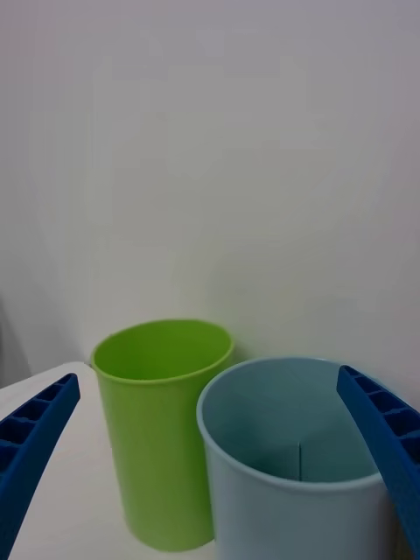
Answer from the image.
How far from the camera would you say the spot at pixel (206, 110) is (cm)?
~39.9 centimeters
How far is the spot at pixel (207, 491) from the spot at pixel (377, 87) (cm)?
~42.3 centimeters
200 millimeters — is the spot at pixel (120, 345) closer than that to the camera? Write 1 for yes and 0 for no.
0
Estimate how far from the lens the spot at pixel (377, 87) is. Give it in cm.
~26.9 centimeters
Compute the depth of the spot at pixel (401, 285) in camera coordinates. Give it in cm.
~29.1 centimeters
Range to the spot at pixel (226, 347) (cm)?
~42.0 centimeters
